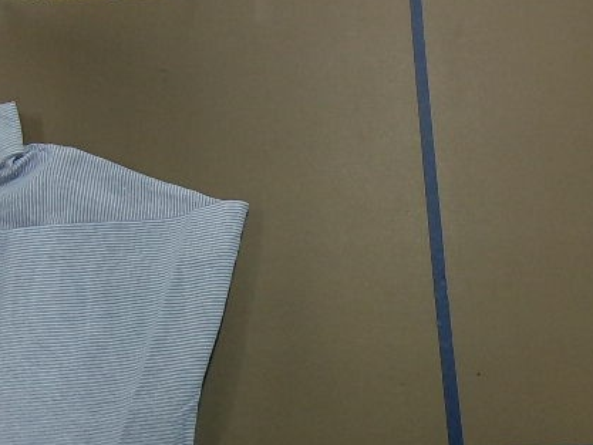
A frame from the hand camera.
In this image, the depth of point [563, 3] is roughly 22.5 inches.
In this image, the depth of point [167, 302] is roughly 19.1 inches.
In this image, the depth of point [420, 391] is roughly 17.7 inches.
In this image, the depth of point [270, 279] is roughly 19.2 inches.
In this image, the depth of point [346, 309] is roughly 18.8 inches.
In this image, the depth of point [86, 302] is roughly 19.2 inches.
